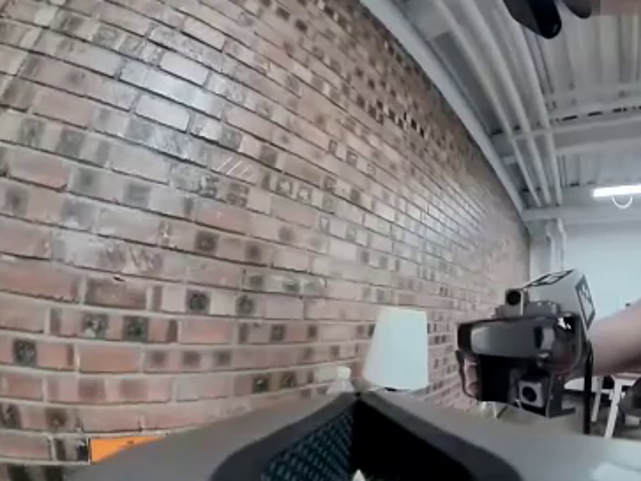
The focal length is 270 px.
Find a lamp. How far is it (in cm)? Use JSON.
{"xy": [399, 347], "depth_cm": 58.7}
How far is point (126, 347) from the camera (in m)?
0.409
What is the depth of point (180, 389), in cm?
47.6
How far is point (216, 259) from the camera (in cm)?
54.7
